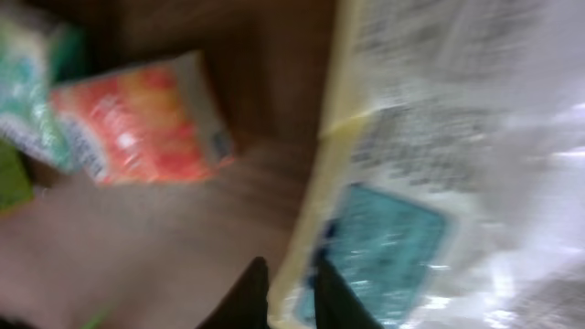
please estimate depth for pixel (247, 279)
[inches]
3.0
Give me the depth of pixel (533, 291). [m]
0.125
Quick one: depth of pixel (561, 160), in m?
0.103
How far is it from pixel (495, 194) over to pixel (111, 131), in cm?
16.2
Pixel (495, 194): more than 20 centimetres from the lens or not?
no
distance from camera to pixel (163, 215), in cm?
19.2
